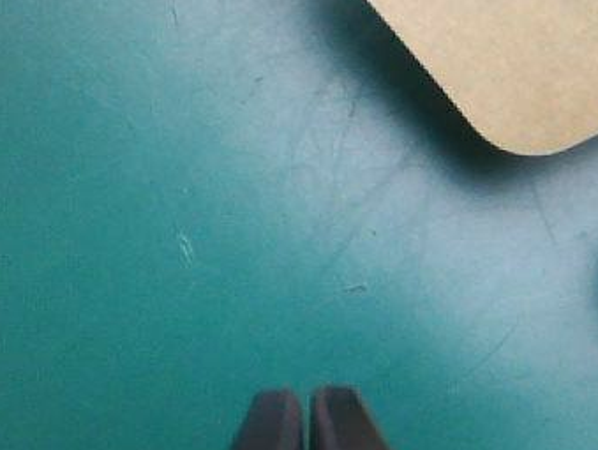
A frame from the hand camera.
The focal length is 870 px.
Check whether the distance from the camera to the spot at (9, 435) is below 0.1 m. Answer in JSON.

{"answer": false}

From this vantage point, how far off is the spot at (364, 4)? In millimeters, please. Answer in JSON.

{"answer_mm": 248}

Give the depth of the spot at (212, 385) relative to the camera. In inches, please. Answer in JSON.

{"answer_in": 9.8}

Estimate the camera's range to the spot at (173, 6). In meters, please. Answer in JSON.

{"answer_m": 0.253}

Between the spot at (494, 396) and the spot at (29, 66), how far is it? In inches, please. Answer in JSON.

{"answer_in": 6.4}

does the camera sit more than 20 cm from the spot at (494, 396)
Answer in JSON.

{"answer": true}

